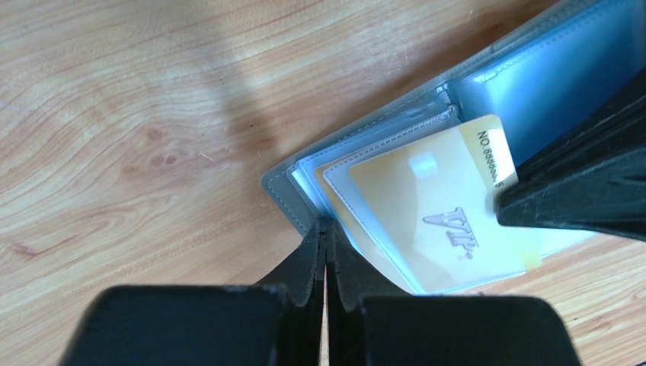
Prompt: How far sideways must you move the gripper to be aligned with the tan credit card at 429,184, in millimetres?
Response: 39 right

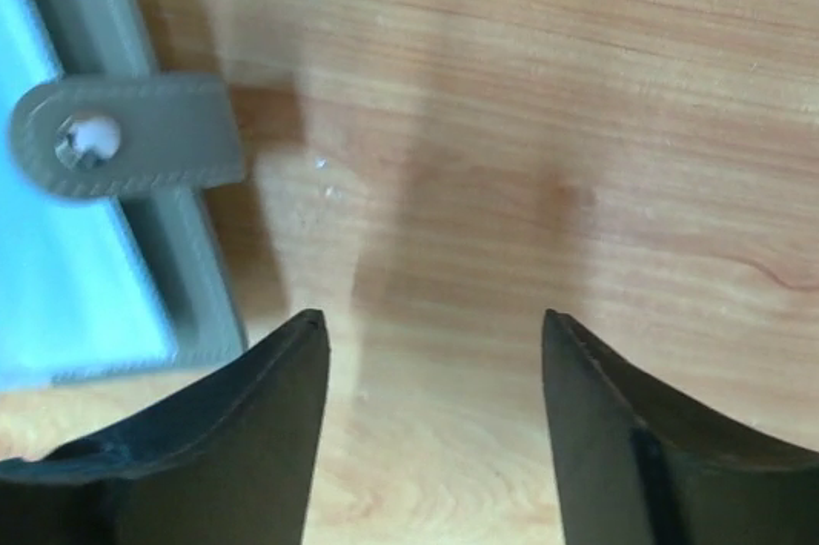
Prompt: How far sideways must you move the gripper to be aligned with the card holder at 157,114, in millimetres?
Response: 50 left

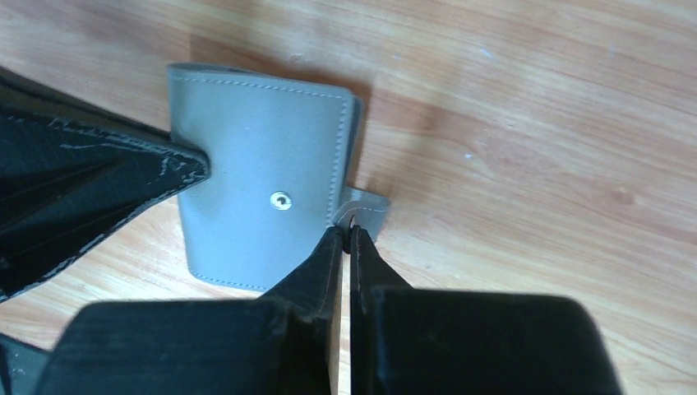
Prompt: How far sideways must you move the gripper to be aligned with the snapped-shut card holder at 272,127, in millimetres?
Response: 24 left

